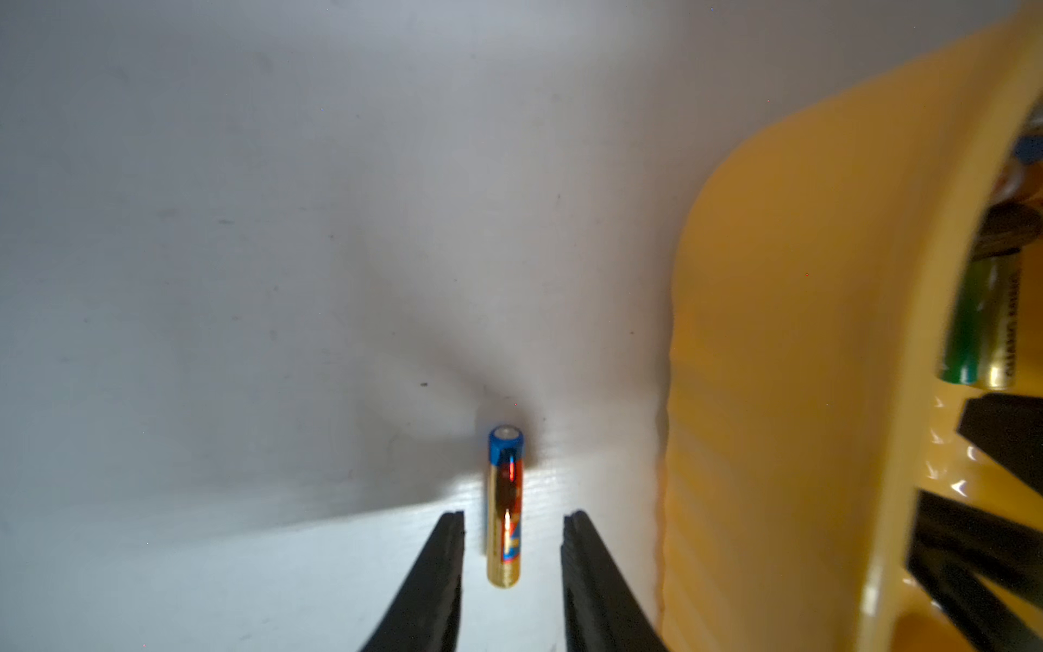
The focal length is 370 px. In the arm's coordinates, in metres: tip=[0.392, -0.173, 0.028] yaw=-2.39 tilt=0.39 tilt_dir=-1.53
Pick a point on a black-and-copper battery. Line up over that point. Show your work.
Black-and-copper battery: at (505, 438)
Where the gripper would land: (512, 512)
Error right in the picture ≈ -0.001 m
Error up in the picture ≈ 0.020 m
Picture right, in the arm's axes = (cos(yaw), sin(yaw)) = (cos(-2.39), sin(-2.39)) = (-0.731, -0.683)
Picture up, in the arm's axes = (-sin(yaw), cos(yaw)) = (0.683, -0.731)
Move = error right × picture right + error up × picture up = -0.001 × (-0.731, -0.683) + 0.020 × (0.683, -0.731) = (0.014, -0.014) m
Goal = tip + move = (0.392, -0.173) + (0.014, -0.014) = (0.406, -0.187) m
Length of the move = √(0.014² + (-0.014)²) = 0.01980 m
Lined up already (within 0.02 m)? 0.01980 < 0.02, so yes
